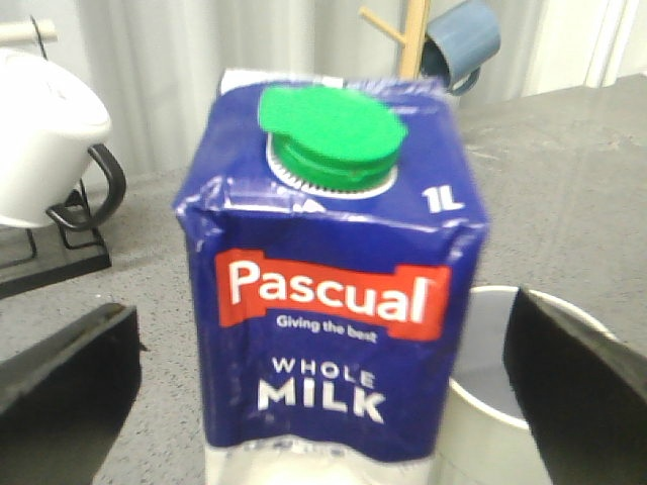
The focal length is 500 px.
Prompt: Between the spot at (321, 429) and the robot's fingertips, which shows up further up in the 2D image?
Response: the robot's fingertips

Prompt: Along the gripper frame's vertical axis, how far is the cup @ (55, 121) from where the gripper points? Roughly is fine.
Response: up: 21 mm

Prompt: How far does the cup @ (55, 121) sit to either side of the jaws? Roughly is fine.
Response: left: 164 mm

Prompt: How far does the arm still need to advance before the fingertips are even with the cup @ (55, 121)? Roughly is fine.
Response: 221 mm

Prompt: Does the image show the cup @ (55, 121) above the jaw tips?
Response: yes

